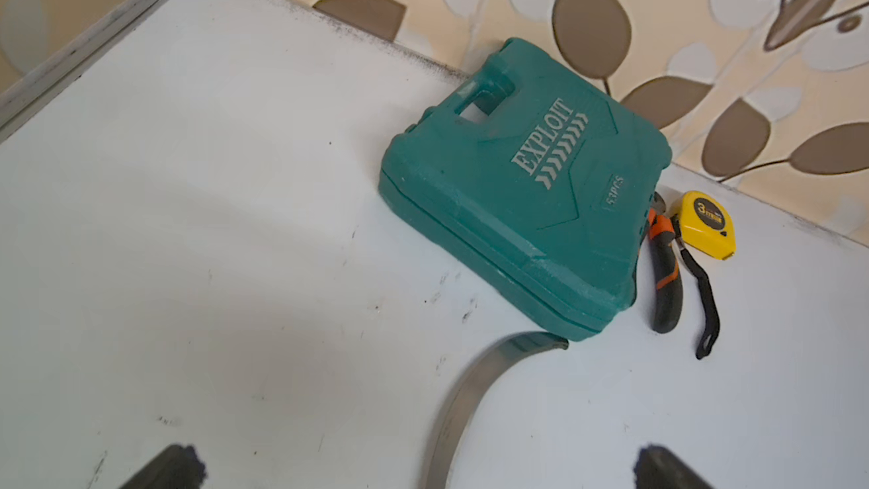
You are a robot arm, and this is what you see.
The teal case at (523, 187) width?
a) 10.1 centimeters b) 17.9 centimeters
b)
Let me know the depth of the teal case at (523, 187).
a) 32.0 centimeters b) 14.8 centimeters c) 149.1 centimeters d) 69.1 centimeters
a)
